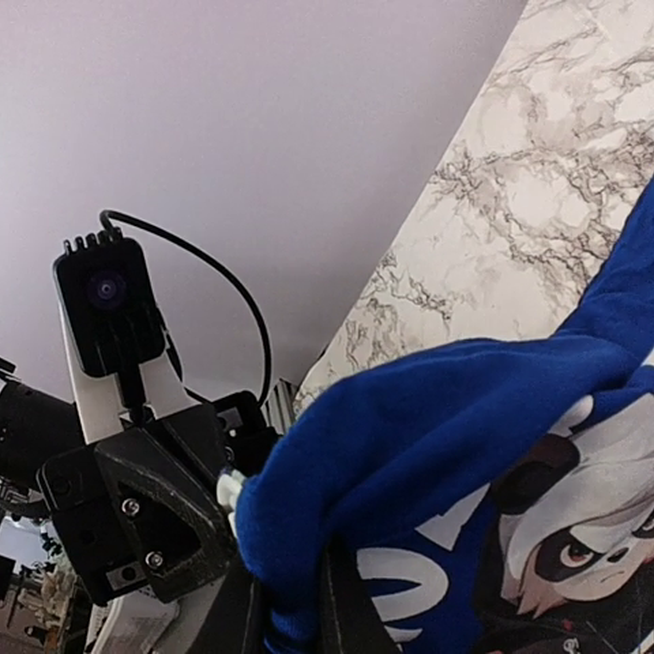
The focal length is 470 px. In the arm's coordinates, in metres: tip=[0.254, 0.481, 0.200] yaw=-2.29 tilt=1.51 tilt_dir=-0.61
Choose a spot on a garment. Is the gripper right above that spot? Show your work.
Garment: at (514, 487)
Spot straight below the gripper: (635, 605)
Gap right in the picture ~ 0.032 m (as if seen from straight overhead; perspective puts the point's pixel left of the landing spot)
Gap up in the picture ~ 0.013 m
Picture right, in the arm's axes = (cos(yaw), sin(yaw)) = (cos(-2.29), sin(-2.29)) = (-0.659, -0.752)
Picture up, in the arm's axes = (-sin(yaw), cos(yaw)) = (0.752, -0.659)
Move = gap right * picture right + gap up * picture up = 0.032 * (-0.659, -0.752) + 0.013 * (0.752, -0.659) = (-0.011, -0.033) m
Goal = tip + move = (0.254, 0.481) + (-0.011, -0.033) = (0.243, 0.448) m
Length of the move = sqrt((-0.011)**2 + (-0.033)**2) = 0.035 m
Lined up (within 0.02 m)? 0.035 >= 0.02, so no
